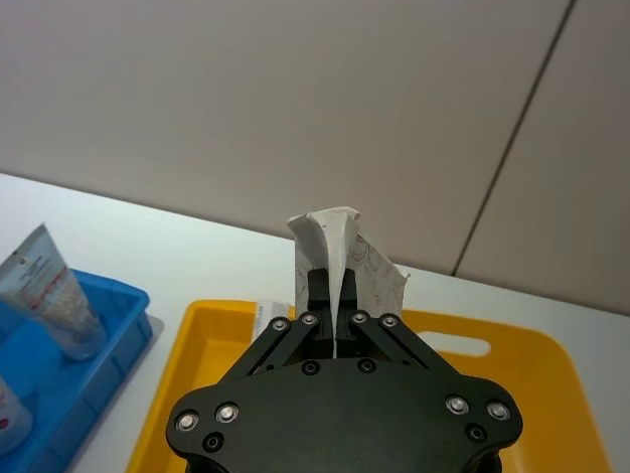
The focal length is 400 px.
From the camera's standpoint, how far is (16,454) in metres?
0.39

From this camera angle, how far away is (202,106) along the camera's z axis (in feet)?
1.69

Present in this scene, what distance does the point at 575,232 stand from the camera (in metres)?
0.51

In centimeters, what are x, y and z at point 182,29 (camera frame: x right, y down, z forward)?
(-15.2, -23.8, 45.2)

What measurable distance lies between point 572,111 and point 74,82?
61.8 centimetres

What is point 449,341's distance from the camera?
52.0cm

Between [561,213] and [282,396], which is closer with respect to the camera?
[282,396]

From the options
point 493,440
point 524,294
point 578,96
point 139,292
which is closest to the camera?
point 493,440

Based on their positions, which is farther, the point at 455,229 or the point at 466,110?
the point at 455,229

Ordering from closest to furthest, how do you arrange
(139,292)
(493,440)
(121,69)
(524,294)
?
1. (493,440)
2. (139,292)
3. (121,69)
4. (524,294)

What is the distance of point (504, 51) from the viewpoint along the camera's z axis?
386mm

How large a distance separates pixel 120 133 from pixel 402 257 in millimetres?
462

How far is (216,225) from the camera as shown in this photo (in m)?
0.65

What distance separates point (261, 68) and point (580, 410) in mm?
473

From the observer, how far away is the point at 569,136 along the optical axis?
16.73 inches

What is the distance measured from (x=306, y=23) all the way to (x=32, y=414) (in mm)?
508

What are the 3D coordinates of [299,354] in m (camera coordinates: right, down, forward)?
(-0.006, 0.042, 0.142)

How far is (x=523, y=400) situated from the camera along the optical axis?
0.43 m

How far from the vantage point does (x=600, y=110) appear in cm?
40.0

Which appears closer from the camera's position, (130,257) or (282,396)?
(282,396)

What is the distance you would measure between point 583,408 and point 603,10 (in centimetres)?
35.1

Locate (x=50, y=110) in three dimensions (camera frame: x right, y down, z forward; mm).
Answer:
(-396, -189, 587)

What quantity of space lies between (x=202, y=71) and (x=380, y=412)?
18.76 inches
